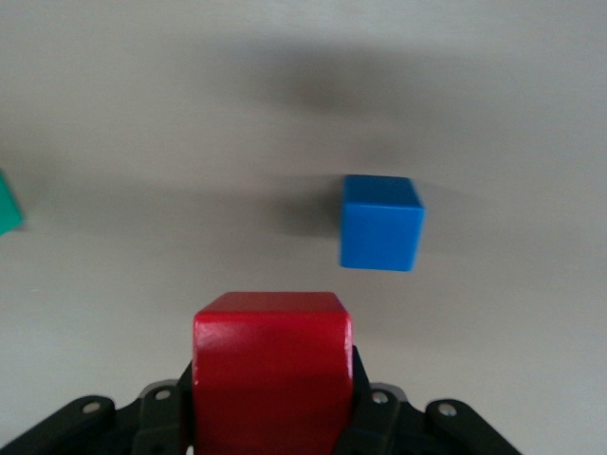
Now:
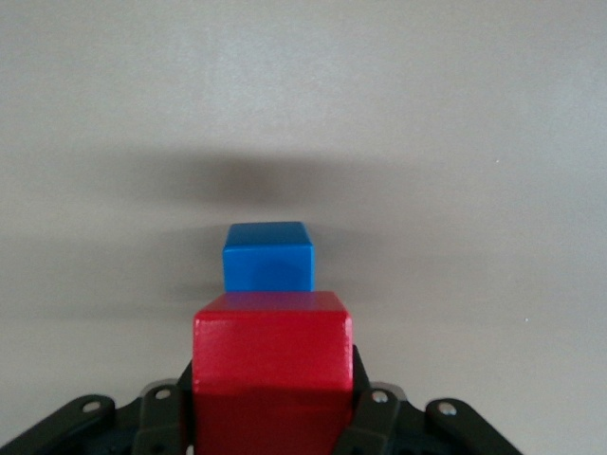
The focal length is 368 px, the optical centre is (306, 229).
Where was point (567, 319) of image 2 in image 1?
out of view
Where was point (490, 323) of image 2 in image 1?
[576, 291]
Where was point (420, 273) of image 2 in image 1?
[515, 237]
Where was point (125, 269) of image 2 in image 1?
[250, 206]
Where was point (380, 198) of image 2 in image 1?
[491, 164]
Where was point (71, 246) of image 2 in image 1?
[209, 183]
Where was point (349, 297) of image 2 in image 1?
[441, 250]
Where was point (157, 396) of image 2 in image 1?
on the gripper
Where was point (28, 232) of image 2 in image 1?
[177, 168]
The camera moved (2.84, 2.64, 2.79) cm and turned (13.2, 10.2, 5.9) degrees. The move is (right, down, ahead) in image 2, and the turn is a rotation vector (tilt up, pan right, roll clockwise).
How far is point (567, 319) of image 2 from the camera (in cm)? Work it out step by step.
Same point in image 1: out of view, so can't triangulate
Depth by eye ≈ 29.4 cm
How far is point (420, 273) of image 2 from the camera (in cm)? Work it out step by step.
Same point in image 1: (515, 237)
Lens distortion: small
With the camera's turn undone = (515, 237) rotated by (-13.2, -10.2, -5.9) degrees = (443, 302)
Parallax in y = 302 - 273 = 29 px
Pixels from centre = 302 - 229 = 73 px
Depth = (focal length · move down - pixels from centre · move ahead) / parallax = (368 · 2.64 - 73 · 2.79) / 29 = (971.52 - 203.67) / 29 = 767.85 / 29 = 26.5 cm
